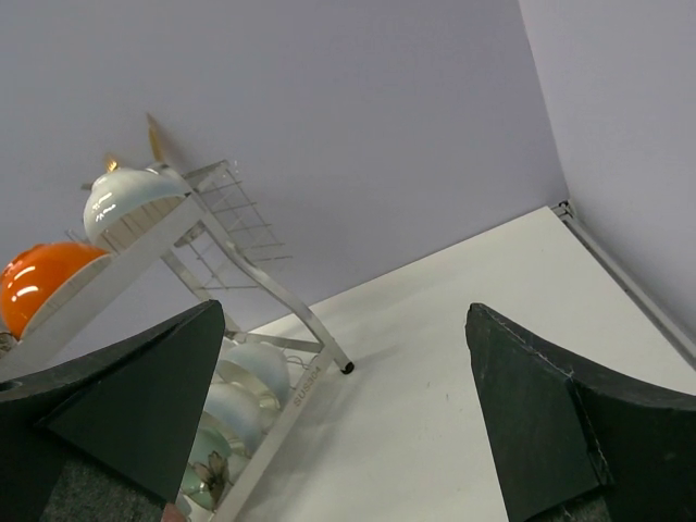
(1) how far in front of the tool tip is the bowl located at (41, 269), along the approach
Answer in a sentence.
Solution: The along-axis distance from the fingertips to the bowl located at (41, 269) works out to 167 millimeters.
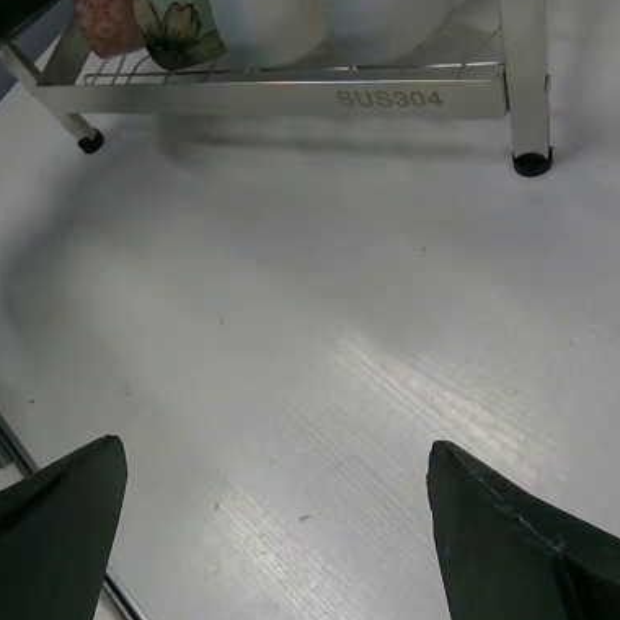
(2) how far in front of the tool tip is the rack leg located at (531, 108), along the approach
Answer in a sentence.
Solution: The along-axis distance from the fingertips to the rack leg located at (531, 108) works out to 256 millimeters.
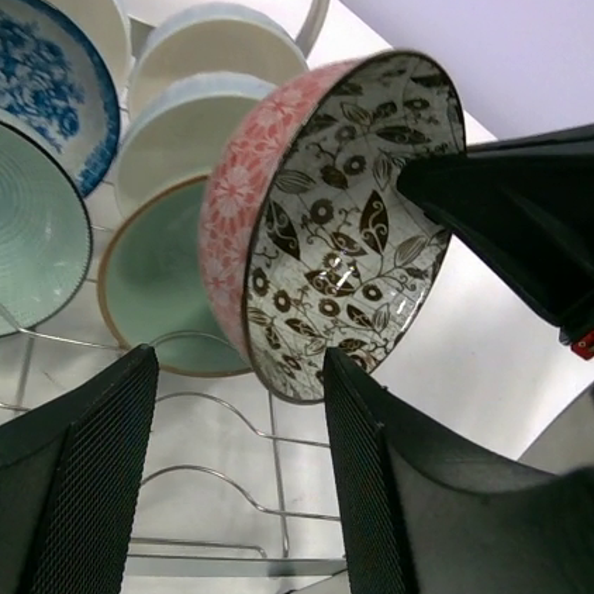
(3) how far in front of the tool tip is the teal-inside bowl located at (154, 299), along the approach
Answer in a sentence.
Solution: The along-axis distance from the fingertips to the teal-inside bowl located at (154, 299) works out to 90 millimeters.
